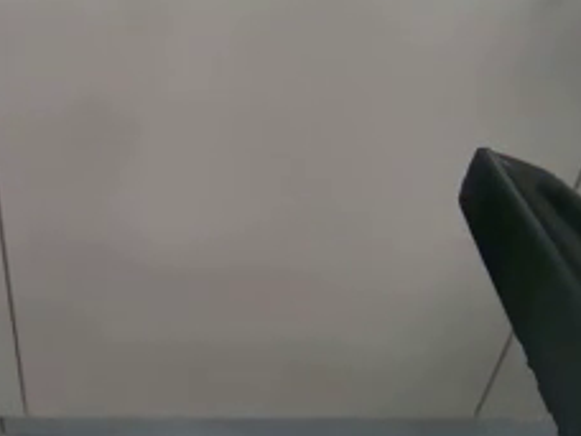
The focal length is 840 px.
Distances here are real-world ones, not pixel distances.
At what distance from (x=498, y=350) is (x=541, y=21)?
11.94 inches

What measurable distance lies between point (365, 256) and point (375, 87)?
0.472ft

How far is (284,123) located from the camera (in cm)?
53.9

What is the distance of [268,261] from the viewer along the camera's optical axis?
0.617 meters

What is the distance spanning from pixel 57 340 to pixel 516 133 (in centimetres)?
36.4

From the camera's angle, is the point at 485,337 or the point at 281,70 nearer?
the point at 281,70

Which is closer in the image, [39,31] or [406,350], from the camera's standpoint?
[39,31]

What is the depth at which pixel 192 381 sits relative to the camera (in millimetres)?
701

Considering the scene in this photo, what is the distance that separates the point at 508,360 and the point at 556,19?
1.050 feet

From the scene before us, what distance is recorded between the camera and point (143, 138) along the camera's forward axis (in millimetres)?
530

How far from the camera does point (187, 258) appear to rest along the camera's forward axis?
0.606 m

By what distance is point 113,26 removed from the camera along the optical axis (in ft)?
1.555

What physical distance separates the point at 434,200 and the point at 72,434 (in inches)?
15.84

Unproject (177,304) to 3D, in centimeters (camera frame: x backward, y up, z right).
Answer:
(-63.6, -6.6, -8.8)

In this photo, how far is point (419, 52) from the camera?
519 mm

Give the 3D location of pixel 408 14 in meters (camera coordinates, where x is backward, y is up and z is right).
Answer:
(-0.500, 0.116, 0.064)

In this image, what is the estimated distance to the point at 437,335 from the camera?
27.61 inches

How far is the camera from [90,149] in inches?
20.80

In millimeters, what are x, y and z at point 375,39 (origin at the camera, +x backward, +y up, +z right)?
(-508, 104, 46)

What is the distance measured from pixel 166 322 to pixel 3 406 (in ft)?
0.578
